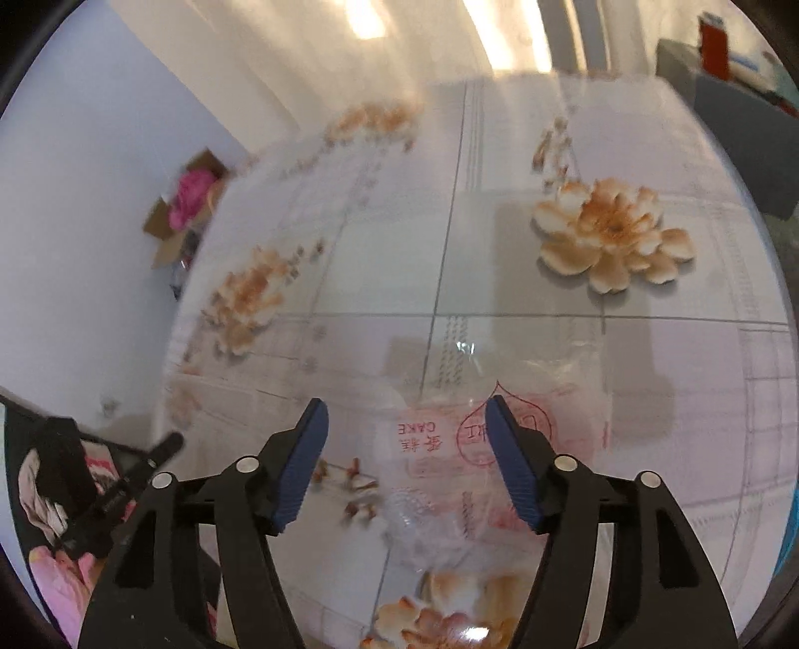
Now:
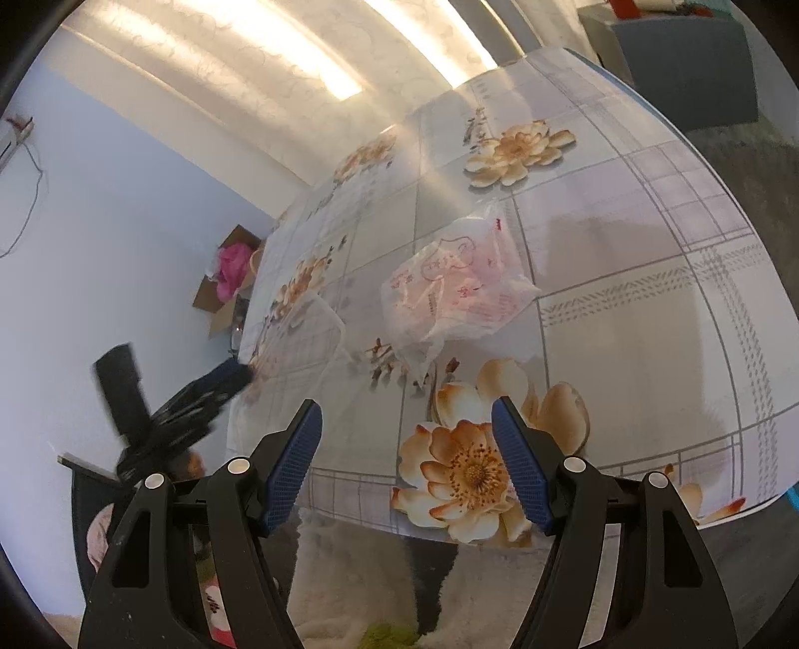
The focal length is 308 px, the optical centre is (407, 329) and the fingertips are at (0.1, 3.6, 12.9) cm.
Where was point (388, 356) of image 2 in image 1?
[370, 495]
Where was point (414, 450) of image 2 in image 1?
[395, 616]
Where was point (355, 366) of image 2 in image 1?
[319, 478]
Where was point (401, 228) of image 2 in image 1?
[412, 277]
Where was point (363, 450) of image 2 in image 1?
[328, 583]
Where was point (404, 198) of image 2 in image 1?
[423, 219]
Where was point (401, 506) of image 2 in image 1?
out of view
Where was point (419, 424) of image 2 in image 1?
[405, 596]
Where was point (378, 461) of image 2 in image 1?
[349, 604]
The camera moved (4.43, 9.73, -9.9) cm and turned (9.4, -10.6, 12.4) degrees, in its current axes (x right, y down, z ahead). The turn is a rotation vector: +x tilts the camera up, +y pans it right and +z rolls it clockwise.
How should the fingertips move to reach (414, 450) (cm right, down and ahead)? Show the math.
Same point in image 1: (395, 616)
Lens distortion: too large to triangulate
Depth by eye ≈ 18.3 cm
Right of the camera ≈ 0.4 cm
Down from the camera ≈ 7.6 cm
Offset = (right, down, depth) - fingertips = (0.4, 7.6, 18.3) - (0.1, 3.6, 12.9) = (0.3, 4.0, 5.4) cm
Between the fingers? no
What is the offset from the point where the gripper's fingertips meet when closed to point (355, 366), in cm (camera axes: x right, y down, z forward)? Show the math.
Same point in image 1: (319, 478)
Lens distortion: too large to triangulate
Depth by eye ≈ 25.7 cm
Right of the camera = (x - centre x) · depth / focal length = (355 - 407) · 25.7 / 308 = -4.3 cm
Down from the camera = (y - centre y) · depth / focal length = (366 - 329) · 25.7 / 308 = 3.1 cm
Offset = (right, down, depth) - fingertips = (-4.3, 3.1, 25.7) - (0.1, 3.6, 12.9) = (-4.4, -0.5, 12.8) cm
Between the fingers? no
